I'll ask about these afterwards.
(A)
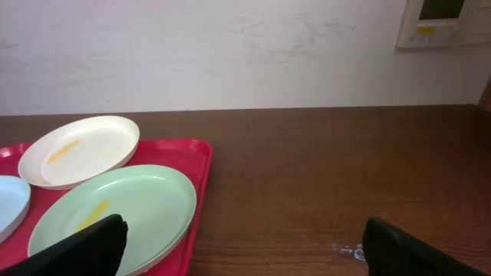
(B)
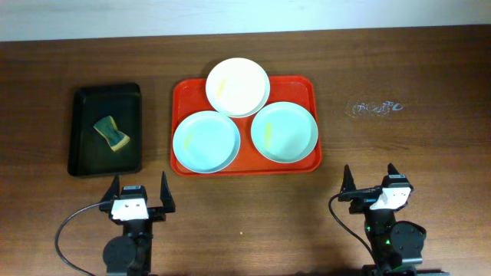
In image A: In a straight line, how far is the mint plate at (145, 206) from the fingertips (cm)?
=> 28.2 centimetres
